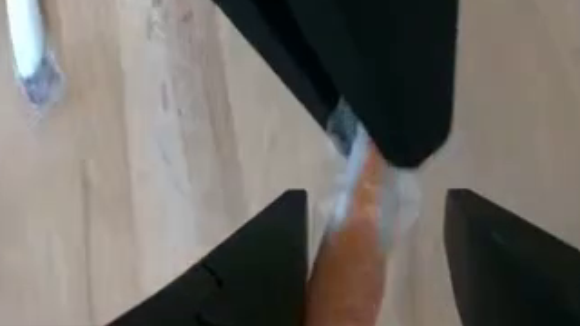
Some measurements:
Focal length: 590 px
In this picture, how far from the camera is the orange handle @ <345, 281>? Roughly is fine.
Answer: 0.10 metres
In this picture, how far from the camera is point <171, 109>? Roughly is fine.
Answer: 0.20 metres
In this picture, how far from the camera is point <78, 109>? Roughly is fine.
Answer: 0.23 metres
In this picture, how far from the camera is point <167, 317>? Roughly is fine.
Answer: 0.06 metres
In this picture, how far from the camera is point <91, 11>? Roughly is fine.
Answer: 0.23 metres
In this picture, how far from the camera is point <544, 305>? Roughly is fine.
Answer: 0.07 metres
